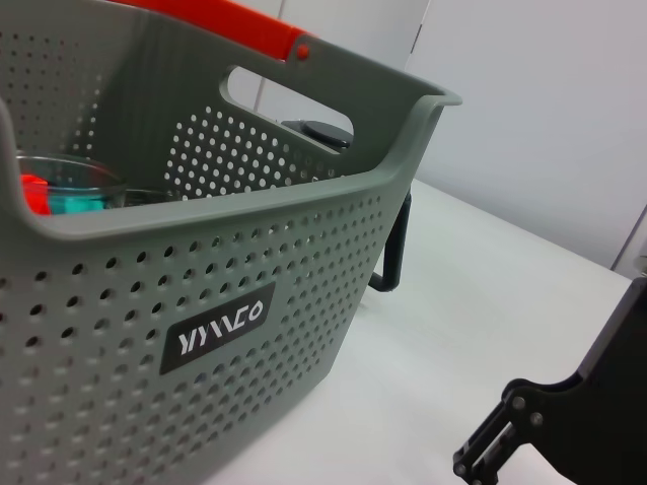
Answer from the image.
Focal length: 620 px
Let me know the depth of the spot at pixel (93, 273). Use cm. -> about 16.9 cm
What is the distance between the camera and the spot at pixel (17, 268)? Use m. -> about 0.149 m
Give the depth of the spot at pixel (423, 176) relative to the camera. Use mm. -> about 960 mm
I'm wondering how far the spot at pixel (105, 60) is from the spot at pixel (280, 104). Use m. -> about 0.260 m
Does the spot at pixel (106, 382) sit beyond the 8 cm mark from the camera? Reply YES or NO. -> YES
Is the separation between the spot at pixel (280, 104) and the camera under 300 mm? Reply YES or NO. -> NO
